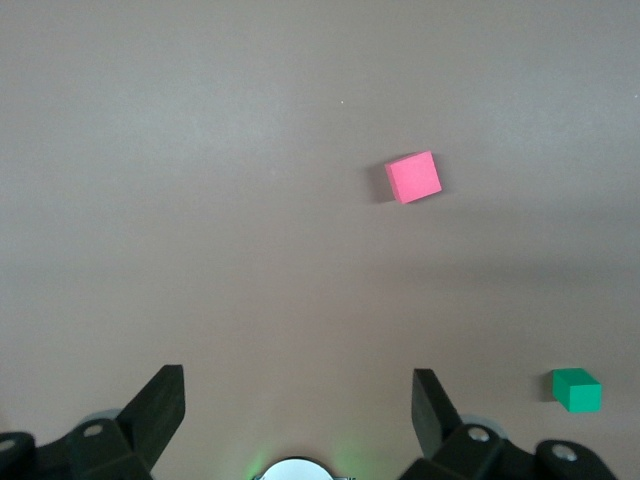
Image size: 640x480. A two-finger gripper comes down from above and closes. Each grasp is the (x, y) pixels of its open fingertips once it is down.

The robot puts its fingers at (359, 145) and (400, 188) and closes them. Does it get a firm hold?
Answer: No

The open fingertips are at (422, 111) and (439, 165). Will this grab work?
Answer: No

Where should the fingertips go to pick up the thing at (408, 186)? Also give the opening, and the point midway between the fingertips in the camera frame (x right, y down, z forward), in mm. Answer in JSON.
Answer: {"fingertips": [[385, 185], [438, 167]], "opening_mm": 81, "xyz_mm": [132, -100, 578]}

